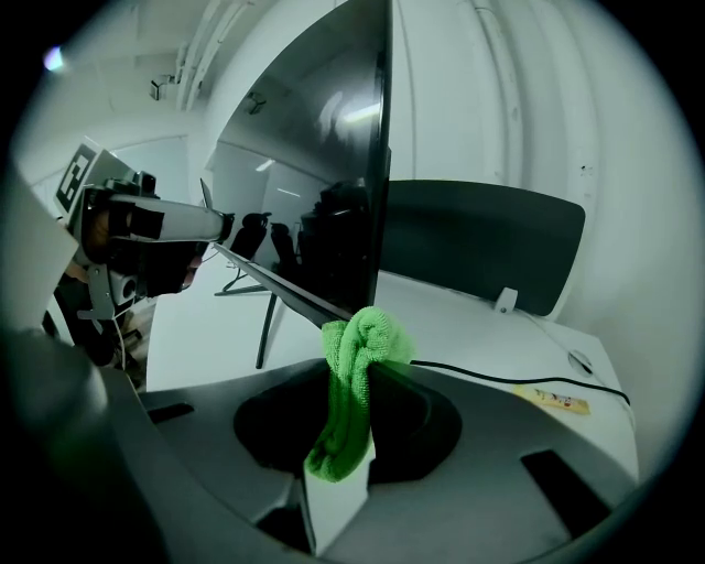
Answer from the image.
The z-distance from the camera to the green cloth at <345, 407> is eighty-nine millimetres.
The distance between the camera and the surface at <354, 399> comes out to eighty-nine millimetres.
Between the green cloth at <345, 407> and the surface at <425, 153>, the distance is five hundred eighty-three millimetres.
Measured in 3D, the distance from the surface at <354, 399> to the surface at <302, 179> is one hundred seventy millimetres.
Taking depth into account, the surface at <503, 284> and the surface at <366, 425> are three hundred eighty-eight millimetres apart.
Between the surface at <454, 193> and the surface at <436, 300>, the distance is two hundred thirty-six millimetres.
